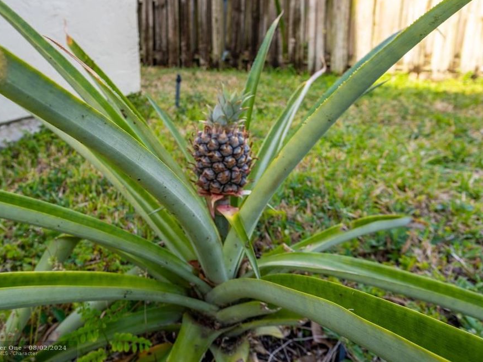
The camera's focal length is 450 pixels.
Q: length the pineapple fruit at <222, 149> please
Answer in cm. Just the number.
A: 16.0
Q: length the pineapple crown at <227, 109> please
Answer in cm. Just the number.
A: 8.0
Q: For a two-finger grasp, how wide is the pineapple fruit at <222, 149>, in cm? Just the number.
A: 8.9
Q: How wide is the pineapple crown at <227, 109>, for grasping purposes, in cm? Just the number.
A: 5.5
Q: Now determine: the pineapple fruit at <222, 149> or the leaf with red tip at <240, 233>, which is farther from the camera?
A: pineapple fruit
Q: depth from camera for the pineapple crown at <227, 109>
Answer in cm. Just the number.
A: 72.9
